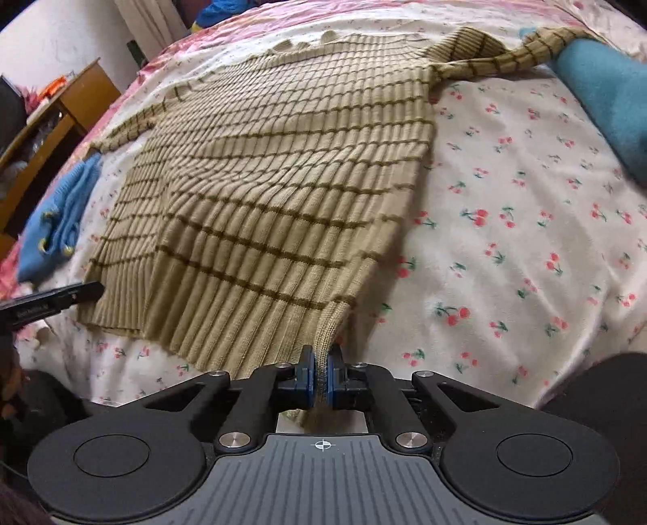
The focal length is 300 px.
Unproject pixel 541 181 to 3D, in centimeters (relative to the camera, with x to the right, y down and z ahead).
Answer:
(16.5, -7.4, 17.7)

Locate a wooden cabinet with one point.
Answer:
(63, 115)

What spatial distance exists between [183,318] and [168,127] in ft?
0.969

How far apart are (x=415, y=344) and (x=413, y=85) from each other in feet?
0.751

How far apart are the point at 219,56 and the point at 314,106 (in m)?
0.447

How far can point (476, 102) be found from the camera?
8.64 inches

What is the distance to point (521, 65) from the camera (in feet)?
0.688

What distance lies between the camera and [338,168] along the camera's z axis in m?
0.205

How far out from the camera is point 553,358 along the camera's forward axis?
4.91 inches

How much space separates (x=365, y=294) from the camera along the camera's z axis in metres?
0.168

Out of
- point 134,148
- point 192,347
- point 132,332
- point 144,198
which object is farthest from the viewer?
point 134,148

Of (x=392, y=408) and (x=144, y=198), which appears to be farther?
(x=144, y=198)

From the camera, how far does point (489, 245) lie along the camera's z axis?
164mm

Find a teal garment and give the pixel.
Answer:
(607,92)

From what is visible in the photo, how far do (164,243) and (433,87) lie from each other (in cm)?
27.1

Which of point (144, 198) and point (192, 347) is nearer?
point (192, 347)

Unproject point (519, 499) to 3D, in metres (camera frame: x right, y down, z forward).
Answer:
(0.034, 0.038, 0.033)

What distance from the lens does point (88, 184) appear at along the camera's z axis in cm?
36.0

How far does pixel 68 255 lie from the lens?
0.305m
